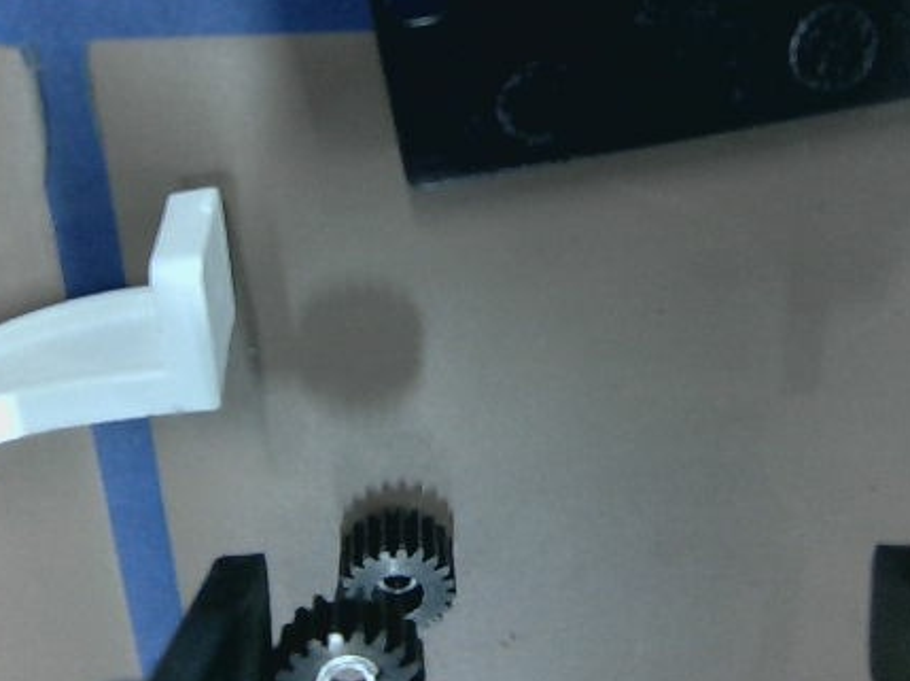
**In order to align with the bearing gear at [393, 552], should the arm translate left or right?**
Pretty sure it's left.

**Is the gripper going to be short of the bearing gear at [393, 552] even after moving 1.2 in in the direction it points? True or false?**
False.

